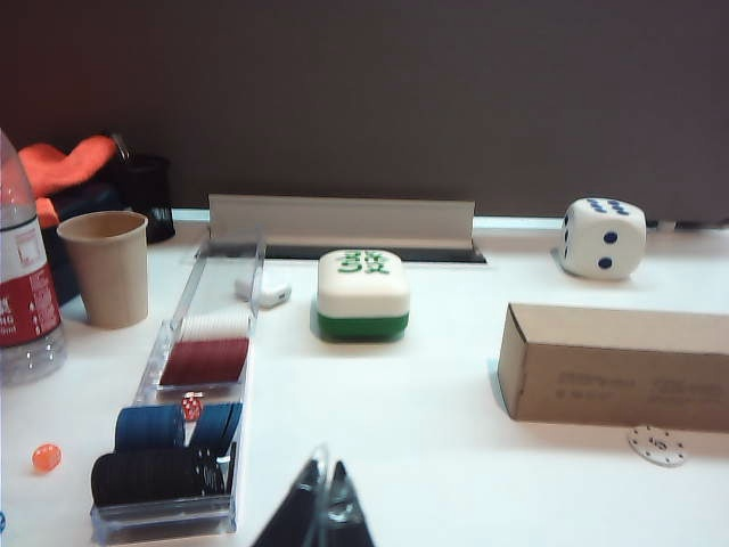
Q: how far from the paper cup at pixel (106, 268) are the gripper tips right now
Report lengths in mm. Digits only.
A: 427
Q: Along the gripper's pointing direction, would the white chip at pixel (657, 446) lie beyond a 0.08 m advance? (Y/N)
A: Y
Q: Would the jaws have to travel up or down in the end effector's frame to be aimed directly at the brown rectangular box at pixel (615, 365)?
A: down
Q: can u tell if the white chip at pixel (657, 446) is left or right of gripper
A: right
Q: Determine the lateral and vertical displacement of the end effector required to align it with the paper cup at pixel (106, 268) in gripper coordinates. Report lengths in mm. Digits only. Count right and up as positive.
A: -228, -136
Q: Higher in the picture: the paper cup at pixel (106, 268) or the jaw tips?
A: the paper cup at pixel (106, 268)
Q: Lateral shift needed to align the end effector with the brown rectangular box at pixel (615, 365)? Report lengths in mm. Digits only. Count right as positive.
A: +179
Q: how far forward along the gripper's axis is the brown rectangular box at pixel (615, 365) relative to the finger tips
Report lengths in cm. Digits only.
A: 23.0
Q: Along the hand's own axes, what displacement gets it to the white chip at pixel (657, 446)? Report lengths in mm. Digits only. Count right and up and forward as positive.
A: +209, -207, +202
